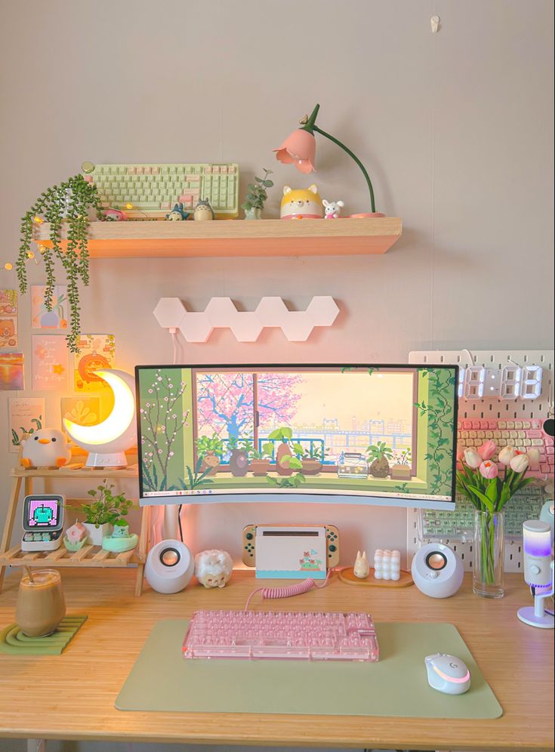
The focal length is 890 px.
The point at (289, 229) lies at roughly 205 centimeters from the camera.
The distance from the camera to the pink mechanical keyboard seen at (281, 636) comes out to 187 centimeters.
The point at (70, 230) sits 207 centimeters from the camera.
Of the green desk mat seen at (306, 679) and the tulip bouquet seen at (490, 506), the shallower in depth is the green desk mat.
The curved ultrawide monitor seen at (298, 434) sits 217 centimeters from the camera.
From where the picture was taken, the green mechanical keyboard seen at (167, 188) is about 222 centimeters away.
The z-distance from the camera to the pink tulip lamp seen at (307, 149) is 212 centimeters.
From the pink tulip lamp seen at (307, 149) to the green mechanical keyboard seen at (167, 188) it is 37 centimeters.
